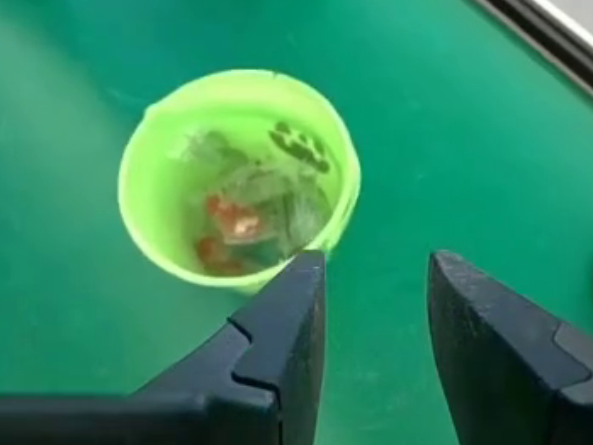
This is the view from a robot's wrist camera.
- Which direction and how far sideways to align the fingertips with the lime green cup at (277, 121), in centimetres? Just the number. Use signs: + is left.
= +5.5
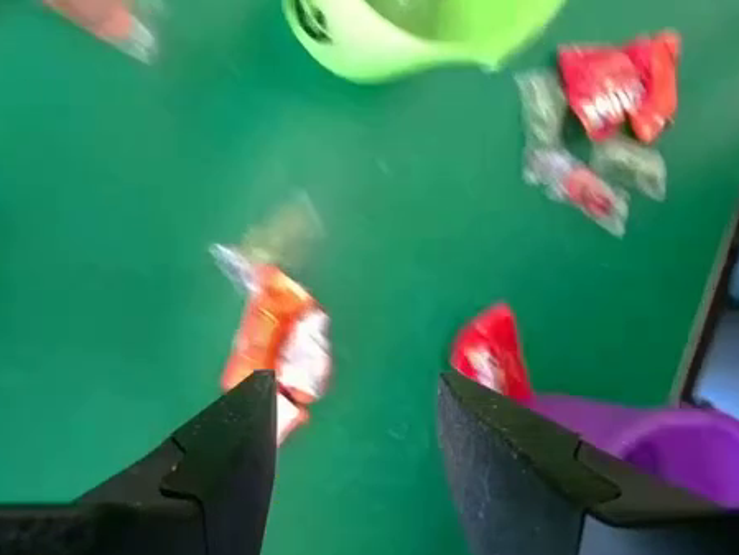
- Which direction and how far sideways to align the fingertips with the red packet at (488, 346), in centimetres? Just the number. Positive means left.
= -12.1
